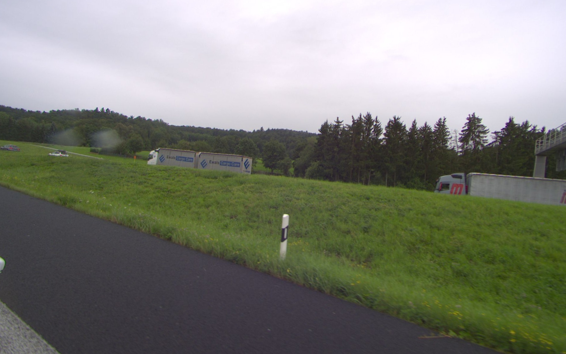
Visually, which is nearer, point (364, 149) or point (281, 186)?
point (281, 186)

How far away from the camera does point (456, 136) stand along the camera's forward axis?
65589mm

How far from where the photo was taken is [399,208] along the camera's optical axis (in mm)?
10602

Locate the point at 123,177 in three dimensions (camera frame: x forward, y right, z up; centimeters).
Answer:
(1712, -899, -1)

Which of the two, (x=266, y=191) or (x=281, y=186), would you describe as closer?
(x=266, y=191)

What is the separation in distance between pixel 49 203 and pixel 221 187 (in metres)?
6.57

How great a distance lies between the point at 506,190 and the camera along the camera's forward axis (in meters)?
26.5

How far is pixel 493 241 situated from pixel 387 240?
268 centimetres

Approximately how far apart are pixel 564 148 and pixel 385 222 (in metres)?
29.9

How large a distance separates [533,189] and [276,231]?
27.4m

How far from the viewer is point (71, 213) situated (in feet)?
26.3

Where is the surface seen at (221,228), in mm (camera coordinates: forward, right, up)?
(9381, -1912, -1551)

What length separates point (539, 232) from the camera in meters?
8.49

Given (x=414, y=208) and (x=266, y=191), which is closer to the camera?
(x=414, y=208)

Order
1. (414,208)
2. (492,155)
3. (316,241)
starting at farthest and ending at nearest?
(492,155) > (414,208) > (316,241)

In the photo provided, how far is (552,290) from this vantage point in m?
5.80

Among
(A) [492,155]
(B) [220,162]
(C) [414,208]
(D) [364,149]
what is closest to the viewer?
(C) [414,208]

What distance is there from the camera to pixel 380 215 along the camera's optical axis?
9.95m

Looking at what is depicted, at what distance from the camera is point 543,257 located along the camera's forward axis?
22.7ft

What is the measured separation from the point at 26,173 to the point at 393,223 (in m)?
21.9

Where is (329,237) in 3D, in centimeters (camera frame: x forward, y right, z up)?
(883, 139, -172)

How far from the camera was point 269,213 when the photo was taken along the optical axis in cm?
1068

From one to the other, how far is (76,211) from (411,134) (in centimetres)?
6610
